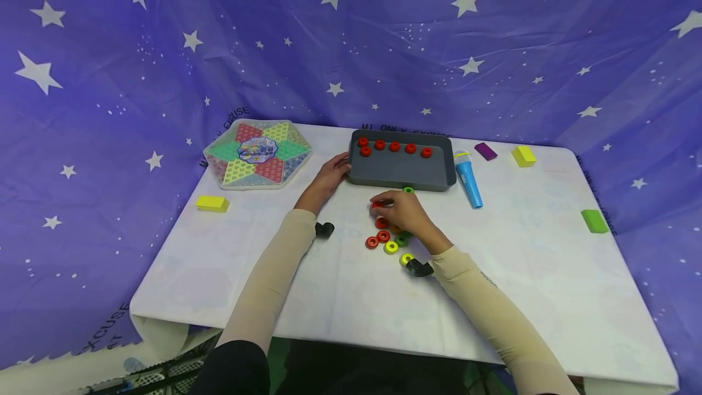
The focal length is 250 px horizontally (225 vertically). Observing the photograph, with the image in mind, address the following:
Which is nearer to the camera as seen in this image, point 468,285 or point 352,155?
point 468,285

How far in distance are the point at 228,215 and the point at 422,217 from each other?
43.2 centimetres

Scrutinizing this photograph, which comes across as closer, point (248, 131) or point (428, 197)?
point (428, 197)

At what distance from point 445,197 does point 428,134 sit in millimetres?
247

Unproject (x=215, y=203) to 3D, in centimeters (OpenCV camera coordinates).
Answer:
(-30.4, 1.3, 56.7)

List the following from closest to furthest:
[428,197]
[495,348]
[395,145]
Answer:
[495,348]
[428,197]
[395,145]

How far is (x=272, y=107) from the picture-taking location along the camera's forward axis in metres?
0.759

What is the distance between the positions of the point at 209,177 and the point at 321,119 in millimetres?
381

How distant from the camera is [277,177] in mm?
636

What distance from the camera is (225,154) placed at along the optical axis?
0.683 metres

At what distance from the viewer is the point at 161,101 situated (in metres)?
0.509

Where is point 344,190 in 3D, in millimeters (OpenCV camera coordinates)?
(-14, -20, 626)

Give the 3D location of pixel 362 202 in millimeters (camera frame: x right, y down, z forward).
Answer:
(30, 14, 605)

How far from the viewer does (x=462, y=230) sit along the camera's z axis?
0.575 meters

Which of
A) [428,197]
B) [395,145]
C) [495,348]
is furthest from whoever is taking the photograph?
[395,145]

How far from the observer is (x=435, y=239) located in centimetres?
44.2

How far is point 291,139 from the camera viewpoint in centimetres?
70.2

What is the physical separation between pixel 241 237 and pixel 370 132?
1.610 feet

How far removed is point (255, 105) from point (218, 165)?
24.5cm

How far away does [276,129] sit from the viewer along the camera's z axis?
72.1 cm

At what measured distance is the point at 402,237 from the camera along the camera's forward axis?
548 mm

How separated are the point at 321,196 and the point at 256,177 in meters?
0.205

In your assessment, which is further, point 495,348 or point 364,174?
point 364,174
